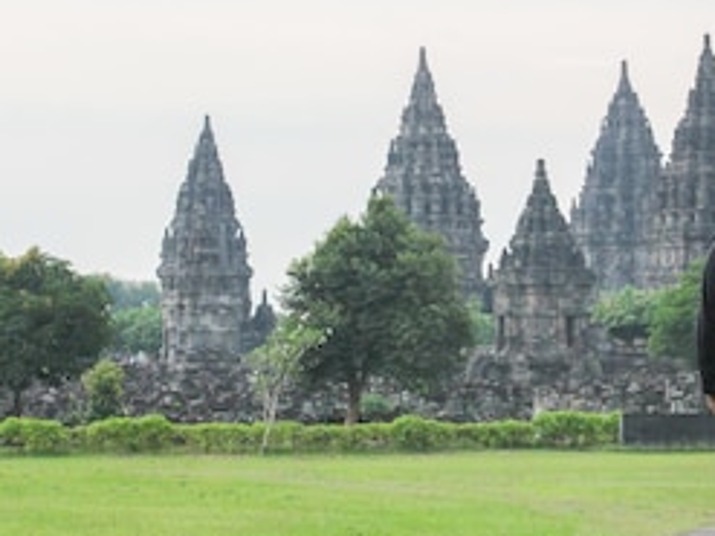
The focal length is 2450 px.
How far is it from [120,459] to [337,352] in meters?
20.6

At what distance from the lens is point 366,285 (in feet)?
221

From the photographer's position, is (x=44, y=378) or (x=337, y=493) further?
(x=44, y=378)

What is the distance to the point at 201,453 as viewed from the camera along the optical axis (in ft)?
169

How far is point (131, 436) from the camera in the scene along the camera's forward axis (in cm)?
5246

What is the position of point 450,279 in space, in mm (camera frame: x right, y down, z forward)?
(2659, 334, 70416)

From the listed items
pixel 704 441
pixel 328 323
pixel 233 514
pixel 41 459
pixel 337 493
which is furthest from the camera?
pixel 328 323

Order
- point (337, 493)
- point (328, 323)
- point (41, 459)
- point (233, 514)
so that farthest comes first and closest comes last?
point (328, 323)
point (41, 459)
point (337, 493)
point (233, 514)

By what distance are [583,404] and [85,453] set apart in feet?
84.5

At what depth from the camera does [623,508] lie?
27.2 m

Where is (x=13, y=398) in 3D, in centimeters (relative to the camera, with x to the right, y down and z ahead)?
(-993, 375, 7143)

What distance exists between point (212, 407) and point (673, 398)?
14.0 metres

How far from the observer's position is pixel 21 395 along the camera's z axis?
7217 centimetres

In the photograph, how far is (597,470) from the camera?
40111 millimetres

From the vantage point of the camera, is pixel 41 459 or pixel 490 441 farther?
pixel 490 441

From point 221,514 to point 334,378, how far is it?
43.2m

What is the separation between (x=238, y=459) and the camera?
154 feet

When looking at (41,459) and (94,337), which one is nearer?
(41,459)

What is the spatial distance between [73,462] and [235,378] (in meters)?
35.6

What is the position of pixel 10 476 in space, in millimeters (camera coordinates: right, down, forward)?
(-4801, 2882, 34292)

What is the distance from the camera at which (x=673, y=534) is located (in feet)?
71.9

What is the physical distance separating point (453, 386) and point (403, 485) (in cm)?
4241

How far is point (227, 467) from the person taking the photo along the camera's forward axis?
4094 cm
